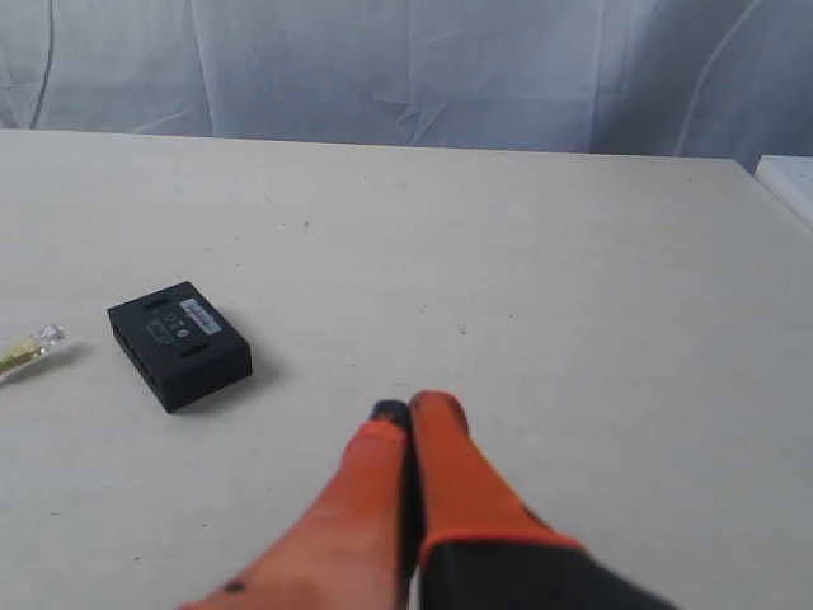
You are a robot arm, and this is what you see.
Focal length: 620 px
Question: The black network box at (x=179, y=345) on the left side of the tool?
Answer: yes

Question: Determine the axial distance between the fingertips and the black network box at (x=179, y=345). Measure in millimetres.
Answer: 229 mm

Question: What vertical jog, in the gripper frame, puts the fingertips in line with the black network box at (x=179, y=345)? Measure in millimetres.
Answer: 90 mm down

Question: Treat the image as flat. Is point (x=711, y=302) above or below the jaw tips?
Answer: above

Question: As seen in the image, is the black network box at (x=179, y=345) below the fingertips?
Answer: no

